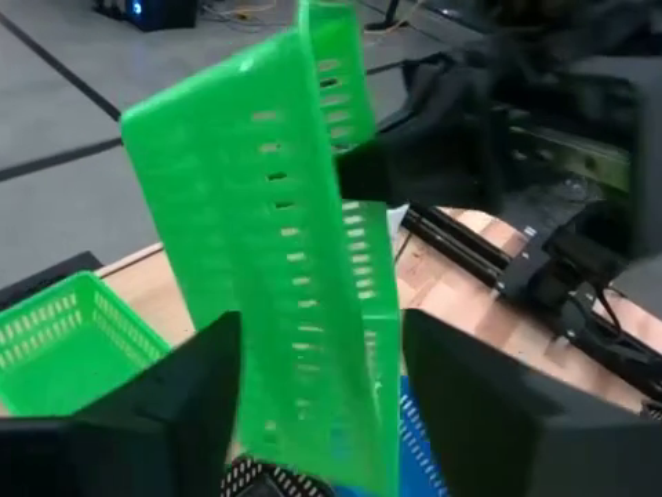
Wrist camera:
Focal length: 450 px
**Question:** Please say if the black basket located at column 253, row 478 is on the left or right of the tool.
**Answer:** Left.

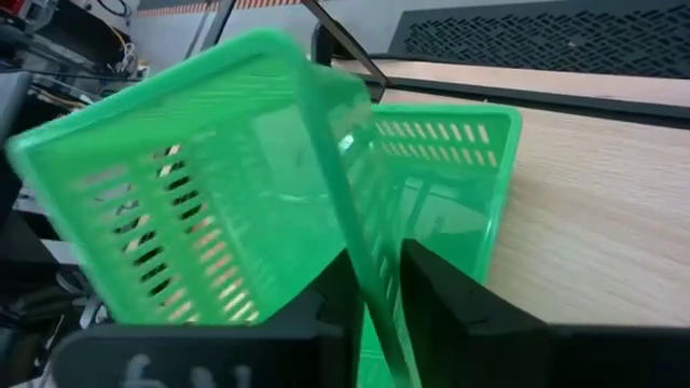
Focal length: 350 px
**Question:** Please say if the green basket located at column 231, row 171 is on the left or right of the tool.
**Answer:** Left.

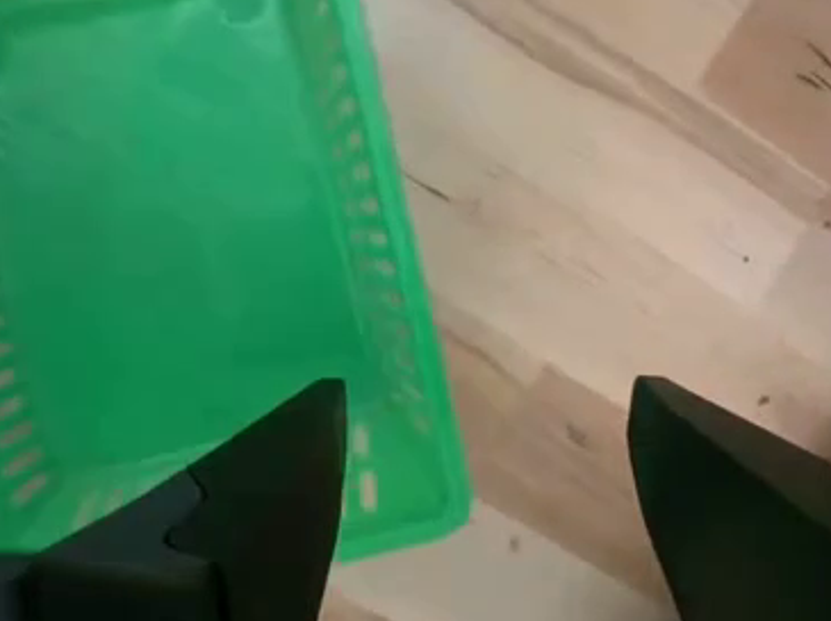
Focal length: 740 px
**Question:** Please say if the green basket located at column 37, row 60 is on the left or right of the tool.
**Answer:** Left.

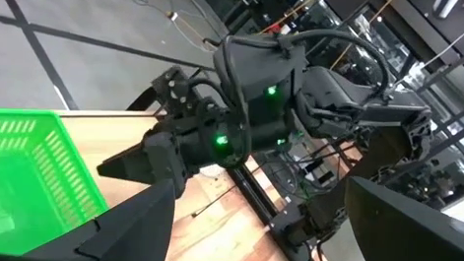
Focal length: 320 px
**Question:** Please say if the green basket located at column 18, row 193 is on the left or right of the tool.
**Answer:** Left.

